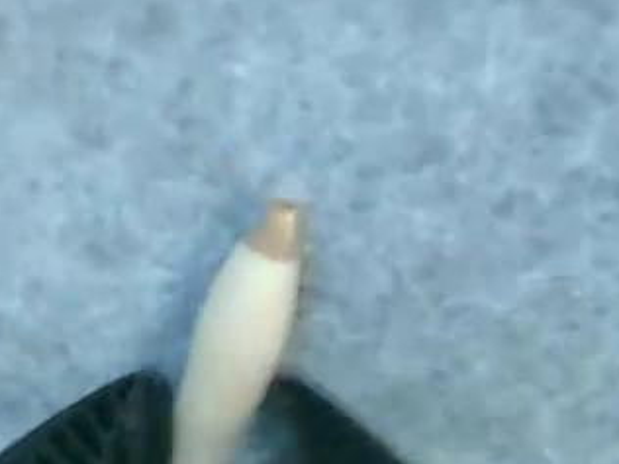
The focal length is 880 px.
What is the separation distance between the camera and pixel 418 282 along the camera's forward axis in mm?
120

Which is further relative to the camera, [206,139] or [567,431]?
[567,431]

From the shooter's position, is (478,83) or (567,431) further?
(567,431)

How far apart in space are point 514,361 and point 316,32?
5.4cm

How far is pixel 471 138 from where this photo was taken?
0.11m

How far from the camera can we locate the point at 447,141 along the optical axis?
0.11m

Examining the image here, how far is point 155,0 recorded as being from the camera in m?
0.10

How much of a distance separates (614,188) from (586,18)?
0.89 inches

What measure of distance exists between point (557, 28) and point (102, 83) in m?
0.06

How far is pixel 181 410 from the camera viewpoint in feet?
0.41

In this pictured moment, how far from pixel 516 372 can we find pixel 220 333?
0.04m

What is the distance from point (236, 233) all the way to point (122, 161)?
1.8cm

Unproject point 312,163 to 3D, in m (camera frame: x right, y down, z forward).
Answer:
(0.000, -0.009, 0.112)

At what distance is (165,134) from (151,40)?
0.039 feet

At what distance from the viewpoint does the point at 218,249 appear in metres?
0.12

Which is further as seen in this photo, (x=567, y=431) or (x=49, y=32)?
(x=567, y=431)

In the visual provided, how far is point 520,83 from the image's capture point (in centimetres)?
11.0

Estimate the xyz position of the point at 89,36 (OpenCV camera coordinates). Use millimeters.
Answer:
(-26, -23, 103)

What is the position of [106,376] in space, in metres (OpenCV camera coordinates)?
(-0.028, 0.020, 0.121)

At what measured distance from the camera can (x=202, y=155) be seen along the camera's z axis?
4.35 inches

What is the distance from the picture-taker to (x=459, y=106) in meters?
0.11
